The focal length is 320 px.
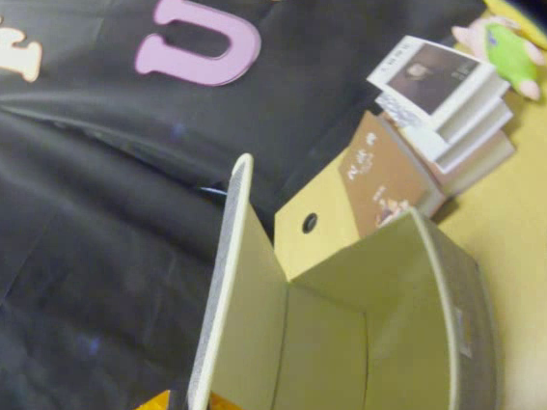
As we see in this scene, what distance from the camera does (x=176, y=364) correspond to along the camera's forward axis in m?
0.65

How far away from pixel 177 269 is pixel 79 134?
1.984 feet

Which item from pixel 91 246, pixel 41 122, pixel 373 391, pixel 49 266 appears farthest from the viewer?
pixel 41 122

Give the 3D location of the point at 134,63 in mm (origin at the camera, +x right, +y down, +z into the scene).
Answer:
(-354, -497, 776)

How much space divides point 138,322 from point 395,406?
0.62m

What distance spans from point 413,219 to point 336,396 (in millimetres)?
236

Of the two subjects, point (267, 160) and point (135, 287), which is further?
point (267, 160)

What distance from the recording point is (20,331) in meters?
0.47

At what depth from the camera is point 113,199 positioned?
863mm

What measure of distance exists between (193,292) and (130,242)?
0.788 ft

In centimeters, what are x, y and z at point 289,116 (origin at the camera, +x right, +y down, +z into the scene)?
(6.1, -30.6, 92.4)

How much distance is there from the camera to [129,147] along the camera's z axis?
3.083ft

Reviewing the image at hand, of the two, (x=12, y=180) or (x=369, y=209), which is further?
(x=12, y=180)

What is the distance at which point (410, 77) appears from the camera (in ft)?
1.54

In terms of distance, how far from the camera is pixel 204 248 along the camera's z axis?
95.0 cm

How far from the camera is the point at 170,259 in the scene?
85.0 centimetres

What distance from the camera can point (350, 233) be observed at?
625 mm

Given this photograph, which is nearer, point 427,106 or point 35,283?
point 427,106

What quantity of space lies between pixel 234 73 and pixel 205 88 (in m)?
0.10

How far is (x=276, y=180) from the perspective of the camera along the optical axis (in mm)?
1089

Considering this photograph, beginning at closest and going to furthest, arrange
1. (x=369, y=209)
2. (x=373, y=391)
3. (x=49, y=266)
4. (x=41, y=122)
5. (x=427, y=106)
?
(x=373, y=391)
(x=427, y=106)
(x=369, y=209)
(x=49, y=266)
(x=41, y=122)

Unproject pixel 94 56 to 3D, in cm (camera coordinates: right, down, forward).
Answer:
(-46.9, -54.6, 73.9)

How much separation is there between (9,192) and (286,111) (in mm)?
836
